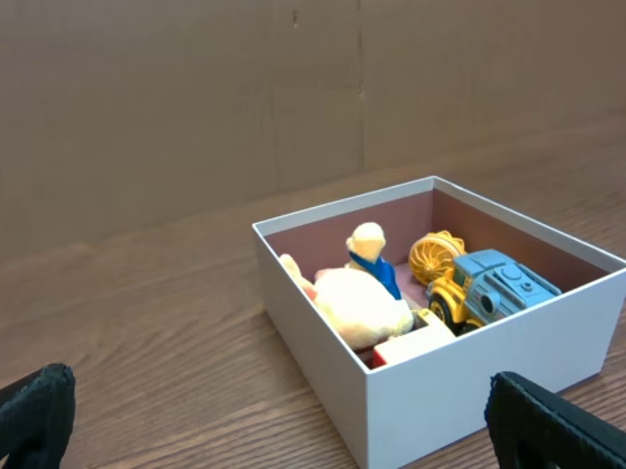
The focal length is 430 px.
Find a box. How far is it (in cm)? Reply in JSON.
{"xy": [404, 405], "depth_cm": 22.5}
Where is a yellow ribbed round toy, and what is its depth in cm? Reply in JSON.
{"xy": [433, 252], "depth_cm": 38.7}
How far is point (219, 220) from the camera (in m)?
0.594
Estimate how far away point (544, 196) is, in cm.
54.8
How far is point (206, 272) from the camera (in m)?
0.475
